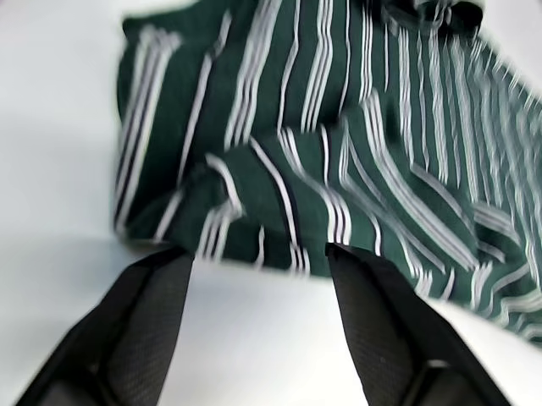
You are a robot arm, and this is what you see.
camera-to-spot at (262,115) distance: 143 millimetres
the spot at (292,243) depth: 122 millimetres
the spot at (379,59) or the spot at (351,151) in front: the spot at (351,151)
the spot at (346,165) depth from viewpoint: 162 millimetres
camera-to-spot at (413,143) distance: 202 millimetres
the spot at (431,179) depth: 201 millimetres
Distance (the spot at (431,179), the spot at (351,151)): 82 millimetres
